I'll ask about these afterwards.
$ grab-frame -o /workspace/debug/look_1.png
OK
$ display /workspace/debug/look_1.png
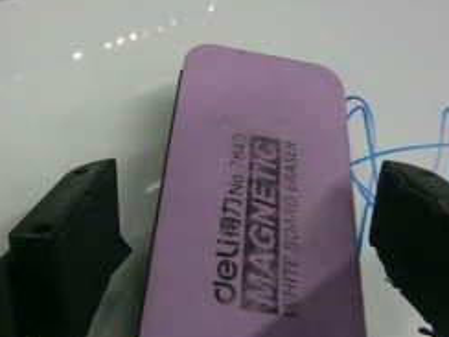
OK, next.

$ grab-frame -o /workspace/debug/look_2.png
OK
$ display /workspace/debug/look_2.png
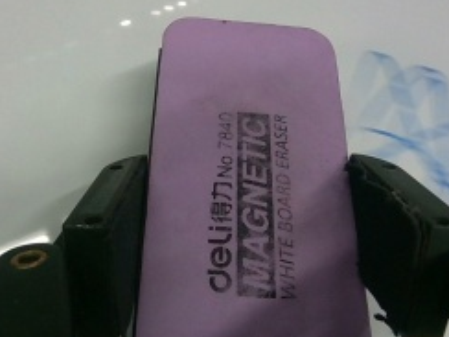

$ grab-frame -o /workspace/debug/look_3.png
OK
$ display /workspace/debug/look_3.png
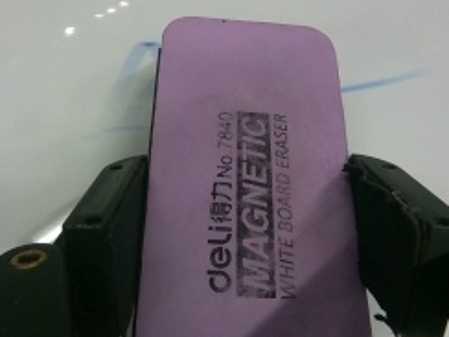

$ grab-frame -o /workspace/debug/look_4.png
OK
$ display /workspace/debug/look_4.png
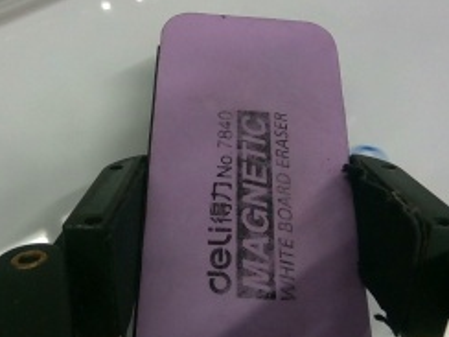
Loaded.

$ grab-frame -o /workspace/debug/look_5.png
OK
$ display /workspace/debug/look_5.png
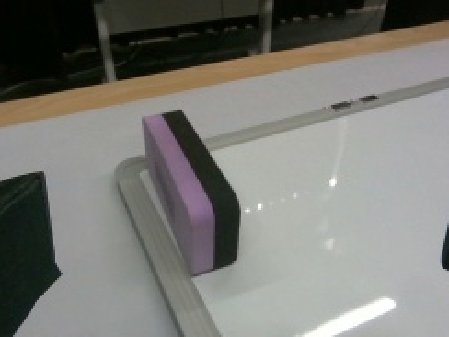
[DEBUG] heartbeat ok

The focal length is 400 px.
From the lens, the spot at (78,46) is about 191.4 centimetres away.
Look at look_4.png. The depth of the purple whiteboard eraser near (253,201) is 8.5 centimetres.
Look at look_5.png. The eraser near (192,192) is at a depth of 20.7 centimetres.
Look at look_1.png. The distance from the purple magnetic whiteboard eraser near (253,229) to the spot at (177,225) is 1.7 centimetres.
